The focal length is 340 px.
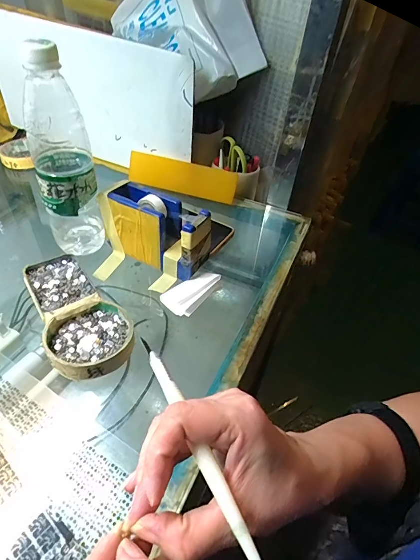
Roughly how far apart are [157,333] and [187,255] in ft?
0.743

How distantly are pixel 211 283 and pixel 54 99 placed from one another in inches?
10.08

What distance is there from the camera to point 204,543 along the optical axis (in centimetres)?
16.9

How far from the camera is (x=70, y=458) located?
271mm

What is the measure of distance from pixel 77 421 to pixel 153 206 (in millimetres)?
237

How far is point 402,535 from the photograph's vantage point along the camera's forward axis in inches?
9.43

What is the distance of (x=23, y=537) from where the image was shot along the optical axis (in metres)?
0.232

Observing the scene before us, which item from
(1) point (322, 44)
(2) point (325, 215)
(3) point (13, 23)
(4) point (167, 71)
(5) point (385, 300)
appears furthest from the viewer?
(5) point (385, 300)

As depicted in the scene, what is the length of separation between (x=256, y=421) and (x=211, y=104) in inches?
22.03

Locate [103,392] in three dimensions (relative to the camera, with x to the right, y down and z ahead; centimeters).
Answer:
(-9.5, 10.0, 30.8)

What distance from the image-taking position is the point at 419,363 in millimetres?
1624

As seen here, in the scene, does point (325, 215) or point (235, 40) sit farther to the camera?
point (325, 215)

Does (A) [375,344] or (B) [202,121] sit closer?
(B) [202,121]

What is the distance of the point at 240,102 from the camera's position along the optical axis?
0.591 metres

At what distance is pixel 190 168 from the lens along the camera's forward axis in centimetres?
56.1

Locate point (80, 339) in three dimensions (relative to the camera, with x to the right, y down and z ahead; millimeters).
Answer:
(-127, 59, 339)

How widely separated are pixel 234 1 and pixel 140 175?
0.288 metres

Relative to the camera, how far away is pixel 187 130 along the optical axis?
0.533 metres

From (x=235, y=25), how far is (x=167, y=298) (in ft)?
1.404

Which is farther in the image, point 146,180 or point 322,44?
point 146,180

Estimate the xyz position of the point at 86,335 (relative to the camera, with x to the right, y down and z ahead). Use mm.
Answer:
(-123, 55, 342)

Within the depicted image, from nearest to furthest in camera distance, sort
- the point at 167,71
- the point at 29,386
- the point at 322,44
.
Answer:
the point at 29,386
the point at 322,44
the point at 167,71

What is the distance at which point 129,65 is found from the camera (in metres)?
0.510
